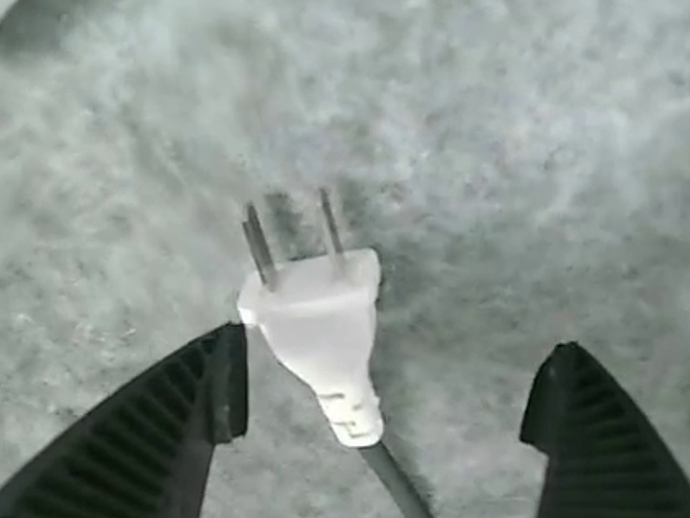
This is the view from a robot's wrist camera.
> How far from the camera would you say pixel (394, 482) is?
Approximately 16.3 cm.
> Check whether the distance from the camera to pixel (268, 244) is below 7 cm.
No.
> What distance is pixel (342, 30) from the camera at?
Approximately 11.4 cm.
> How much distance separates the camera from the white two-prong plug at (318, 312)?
Approximately 13.0 cm.
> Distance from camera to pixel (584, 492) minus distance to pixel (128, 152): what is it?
Approximately -3.3 cm.
